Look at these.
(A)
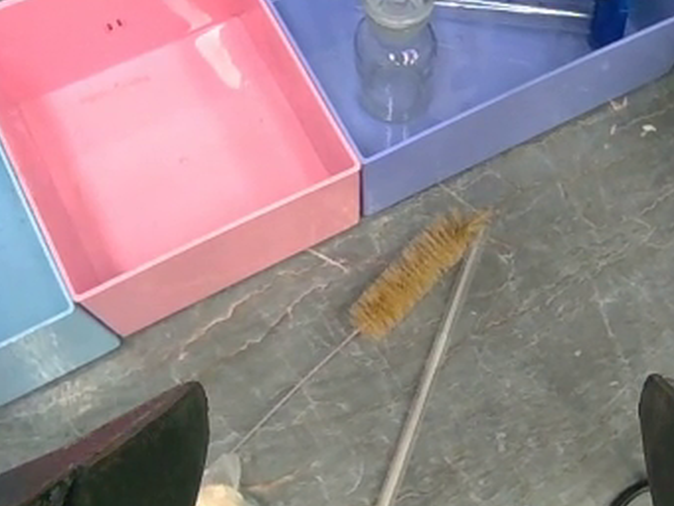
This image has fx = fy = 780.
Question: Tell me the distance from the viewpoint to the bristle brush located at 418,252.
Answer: 16.8 inches.

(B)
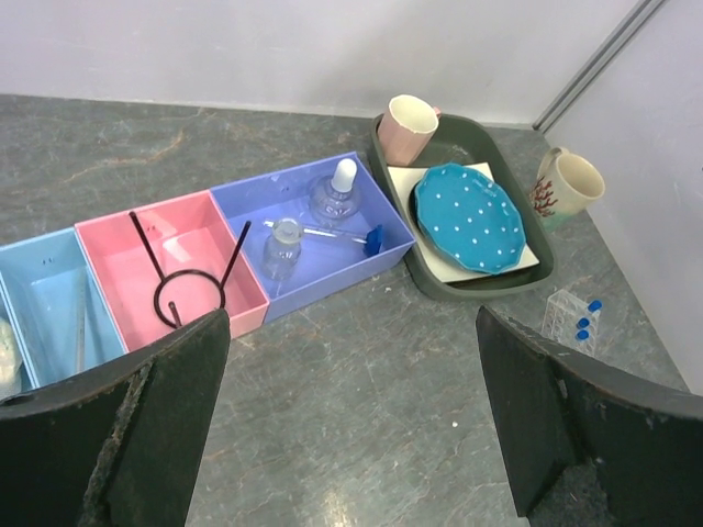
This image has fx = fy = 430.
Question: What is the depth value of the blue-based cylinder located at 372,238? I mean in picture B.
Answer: 23.9 inches.

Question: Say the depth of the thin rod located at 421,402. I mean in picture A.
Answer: 16.3 inches.

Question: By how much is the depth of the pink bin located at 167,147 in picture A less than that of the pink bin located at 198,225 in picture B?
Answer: 3.7 inches.

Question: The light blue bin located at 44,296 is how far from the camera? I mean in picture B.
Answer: 18.6 inches.

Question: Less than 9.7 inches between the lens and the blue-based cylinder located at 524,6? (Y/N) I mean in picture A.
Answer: N.

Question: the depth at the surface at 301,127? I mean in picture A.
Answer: 18.7 inches.

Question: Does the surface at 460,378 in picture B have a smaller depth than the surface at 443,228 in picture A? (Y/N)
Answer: N.

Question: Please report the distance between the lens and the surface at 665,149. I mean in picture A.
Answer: 18.4 inches.

